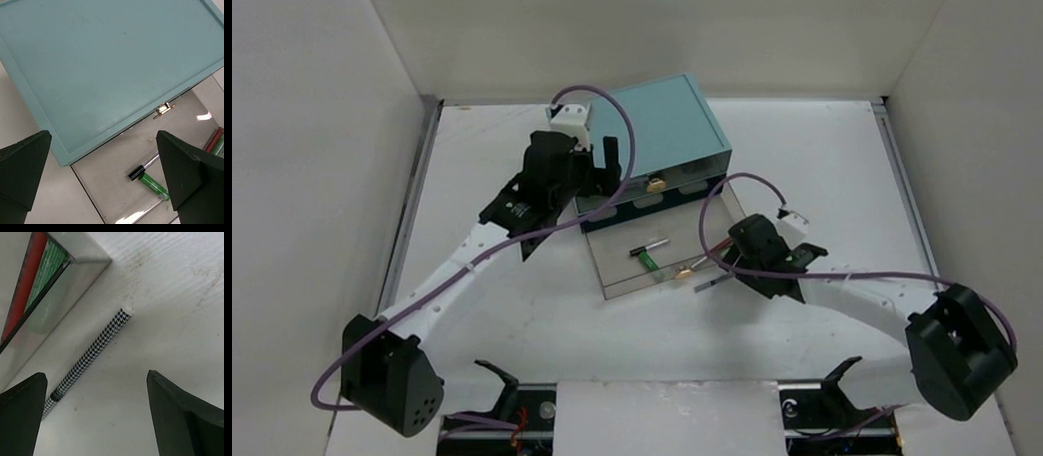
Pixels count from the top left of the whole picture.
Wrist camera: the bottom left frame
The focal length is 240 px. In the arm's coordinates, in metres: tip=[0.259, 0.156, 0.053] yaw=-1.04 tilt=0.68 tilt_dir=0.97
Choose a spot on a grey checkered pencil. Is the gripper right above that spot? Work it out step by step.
Grey checkered pencil: at (88, 355)
Going straight down, the gripper lands at: (110, 361)
Gap right in the image ≈ -0.014 m
Gap up in the image ≈ 0.005 m
Image right, in the arm's axes = (cos(yaw), sin(yaw)) = (cos(-1.04), sin(-1.04)) = (0.506, -0.862)
Image up, in the arm's axes = (-sin(yaw), cos(yaw)) = (0.862, 0.506)
Move = gap right · image right + gap up · image up = -0.014 · (0.506, -0.862) + 0.005 · (0.862, 0.506) = (-0.003, 0.015) m
Target = tip + move = (0.259, 0.156) + (-0.003, 0.015) = (0.256, 0.171) m
Length of the move = √((-0.003)² + 0.015²) = 0.015 m
Lined up (within 0.02 m)? 0.015 < 0.02, so yes
